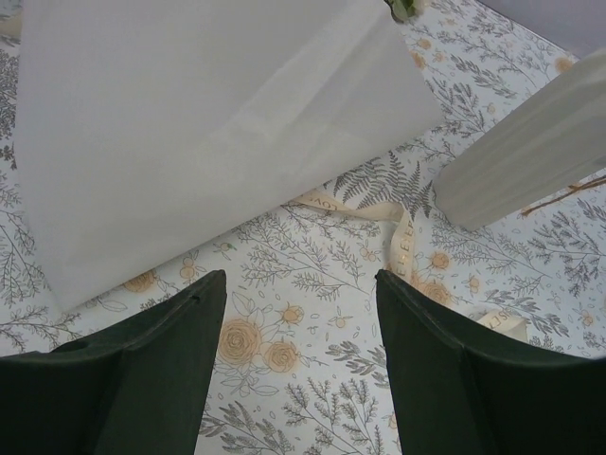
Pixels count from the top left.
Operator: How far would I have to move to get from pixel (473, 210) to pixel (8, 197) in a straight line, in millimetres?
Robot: 443 mm
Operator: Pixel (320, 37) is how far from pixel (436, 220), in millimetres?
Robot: 240 mm
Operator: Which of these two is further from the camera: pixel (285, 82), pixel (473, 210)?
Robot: Pixel (473, 210)
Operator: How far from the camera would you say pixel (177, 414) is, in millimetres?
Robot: 95 mm
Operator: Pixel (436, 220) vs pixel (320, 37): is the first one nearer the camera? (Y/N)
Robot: N
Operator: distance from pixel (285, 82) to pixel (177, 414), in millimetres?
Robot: 237 mm
